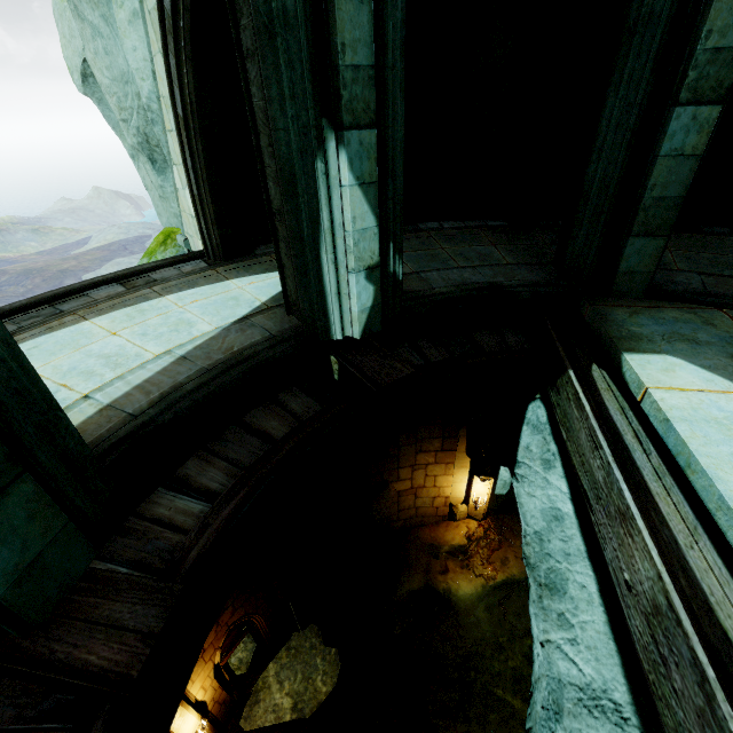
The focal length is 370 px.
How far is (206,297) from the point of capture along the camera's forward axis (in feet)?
16.5

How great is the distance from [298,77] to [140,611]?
3.65 metres

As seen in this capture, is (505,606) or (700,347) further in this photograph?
(505,606)

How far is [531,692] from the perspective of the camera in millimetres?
3221

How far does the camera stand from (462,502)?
37.6 feet

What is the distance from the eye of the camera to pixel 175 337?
4.14 meters

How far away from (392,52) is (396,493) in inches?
406

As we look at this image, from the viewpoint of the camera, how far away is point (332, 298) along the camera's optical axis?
12.4 ft

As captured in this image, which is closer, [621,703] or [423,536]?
[621,703]

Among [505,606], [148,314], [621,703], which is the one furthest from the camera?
[505,606]

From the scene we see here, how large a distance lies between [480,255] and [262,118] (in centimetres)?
383

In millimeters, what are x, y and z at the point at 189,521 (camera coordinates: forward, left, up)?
(2826, 1365, -1197)

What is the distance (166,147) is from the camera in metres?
5.87

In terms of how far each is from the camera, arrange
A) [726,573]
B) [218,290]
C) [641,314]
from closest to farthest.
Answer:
[726,573]
[641,314]
[218,290]

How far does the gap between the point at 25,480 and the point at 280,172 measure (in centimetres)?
270

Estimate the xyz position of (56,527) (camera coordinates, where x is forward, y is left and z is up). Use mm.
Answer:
(1890, 1597, -830)

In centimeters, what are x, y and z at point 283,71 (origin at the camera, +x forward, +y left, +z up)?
(269, 61, 217)

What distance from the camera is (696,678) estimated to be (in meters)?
1.79

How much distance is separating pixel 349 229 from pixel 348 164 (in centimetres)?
53

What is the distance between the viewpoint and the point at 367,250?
3.56 meters

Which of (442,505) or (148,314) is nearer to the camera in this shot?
(148,314)

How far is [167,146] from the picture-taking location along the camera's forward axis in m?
5.85

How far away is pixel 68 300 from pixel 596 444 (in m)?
6.65
